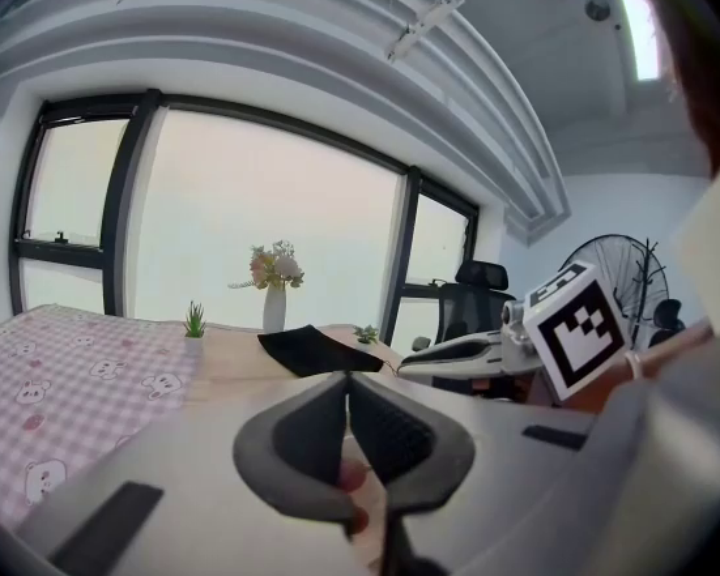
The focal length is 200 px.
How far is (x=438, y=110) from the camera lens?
891 mm

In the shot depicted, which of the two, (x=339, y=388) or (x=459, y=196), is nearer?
(x=339, y=388)

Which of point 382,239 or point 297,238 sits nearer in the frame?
point 297,238

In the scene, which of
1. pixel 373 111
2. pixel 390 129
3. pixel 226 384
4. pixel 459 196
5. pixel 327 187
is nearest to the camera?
pixel 226 384

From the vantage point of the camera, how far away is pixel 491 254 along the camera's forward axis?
5.485 feet

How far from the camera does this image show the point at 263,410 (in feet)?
0.214

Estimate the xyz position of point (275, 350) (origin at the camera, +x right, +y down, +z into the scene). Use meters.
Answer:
(-0.253, 0.192, 0.553)

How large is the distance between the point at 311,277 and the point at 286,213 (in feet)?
1.309

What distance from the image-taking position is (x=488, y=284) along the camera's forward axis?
1.216 m

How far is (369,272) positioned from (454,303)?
61.8 centimetres

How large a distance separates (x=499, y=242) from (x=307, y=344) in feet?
6.121

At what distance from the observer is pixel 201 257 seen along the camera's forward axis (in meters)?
0.836

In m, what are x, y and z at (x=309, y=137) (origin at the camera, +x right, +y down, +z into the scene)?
(-0.290, -0.879, 0.949)

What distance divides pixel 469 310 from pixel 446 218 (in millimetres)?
841

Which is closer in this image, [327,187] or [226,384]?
[226,384]

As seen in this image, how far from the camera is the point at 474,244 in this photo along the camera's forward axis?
1.817m

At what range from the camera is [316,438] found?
7.8 cm

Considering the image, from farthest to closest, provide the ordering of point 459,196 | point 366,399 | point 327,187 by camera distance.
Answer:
point 459,196
point 327,187
point 366,399

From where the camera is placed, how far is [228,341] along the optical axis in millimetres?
544

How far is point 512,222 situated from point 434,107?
154.4 cm

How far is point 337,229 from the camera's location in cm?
117.4

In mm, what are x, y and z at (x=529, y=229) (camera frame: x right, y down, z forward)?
(2256, -738, 2112)

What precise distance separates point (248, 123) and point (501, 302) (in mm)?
1892
